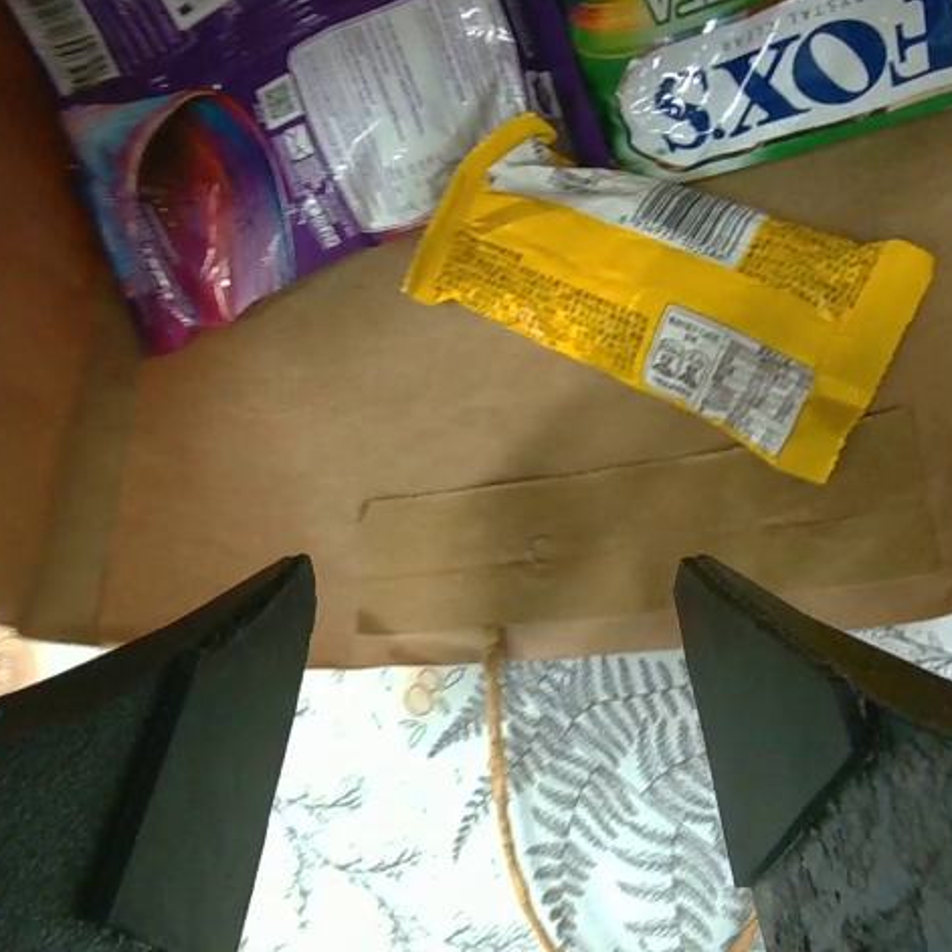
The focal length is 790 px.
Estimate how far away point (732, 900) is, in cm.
19.2
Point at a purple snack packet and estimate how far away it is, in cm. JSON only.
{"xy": [263, 128], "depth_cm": 23.5}
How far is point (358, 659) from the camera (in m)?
0.23
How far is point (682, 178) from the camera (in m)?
0.22
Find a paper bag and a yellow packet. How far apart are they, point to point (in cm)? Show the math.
Paper bag: pixel (57, 486), depth ≈ 22.0 cm
Yellow packet: pixel (754, 320), depth ≈ 19.6 cm
Gap across the image ≈ 19.1 cm
Depth gap = 22.0 - 19.6 = 2.4 cm
Straight-line distance = √(gap across the image² + depth gap²) = √(19.1² + 2.4²) = 19.3 cm
